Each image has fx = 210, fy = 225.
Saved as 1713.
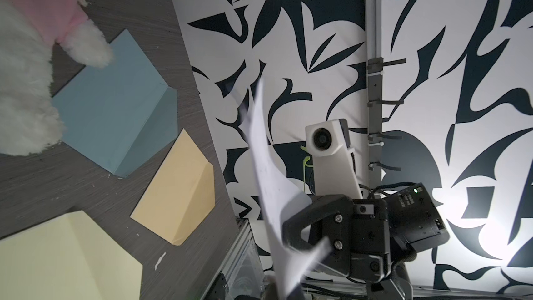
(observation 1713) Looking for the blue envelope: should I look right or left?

left

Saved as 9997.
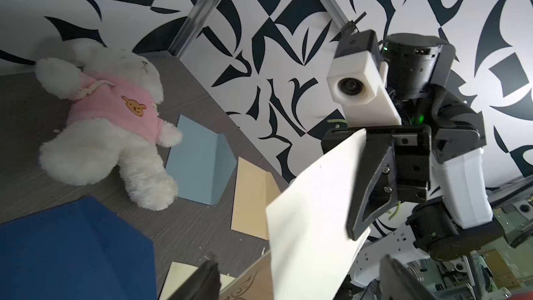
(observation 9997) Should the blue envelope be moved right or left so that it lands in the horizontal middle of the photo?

right

